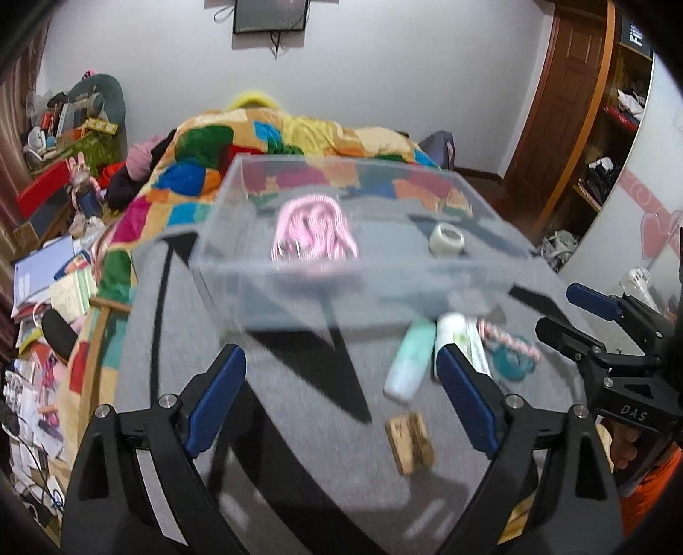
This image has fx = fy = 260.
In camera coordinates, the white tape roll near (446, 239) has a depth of 263 millimeters.
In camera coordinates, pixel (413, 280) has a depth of 170 millimeters.
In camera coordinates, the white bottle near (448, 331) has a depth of 184 millimeters.
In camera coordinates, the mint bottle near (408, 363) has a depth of 174 millimeters.
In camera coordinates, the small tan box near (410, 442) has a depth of 137 millimeters.
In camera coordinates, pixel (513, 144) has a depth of 1810 millimeters.
